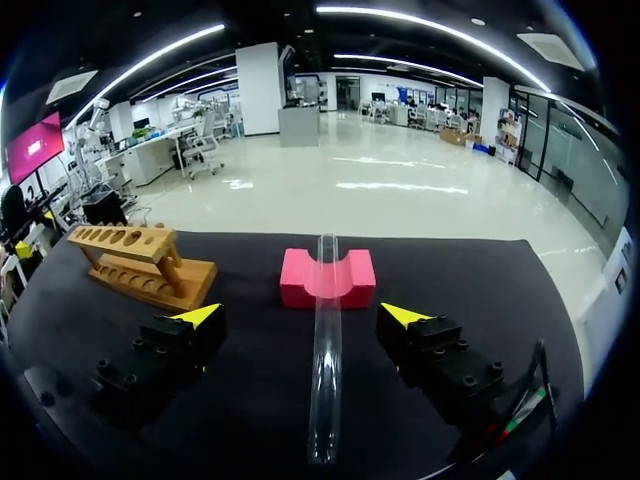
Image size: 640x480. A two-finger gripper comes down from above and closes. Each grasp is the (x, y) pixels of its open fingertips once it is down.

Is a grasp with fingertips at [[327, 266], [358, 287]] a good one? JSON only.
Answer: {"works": false, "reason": "too_narrow"}

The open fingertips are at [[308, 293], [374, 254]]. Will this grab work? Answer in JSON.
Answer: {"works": false, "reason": "finger_hits_object"}

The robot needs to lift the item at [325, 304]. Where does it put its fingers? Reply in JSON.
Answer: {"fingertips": [[311, 254], [378, 302]]}

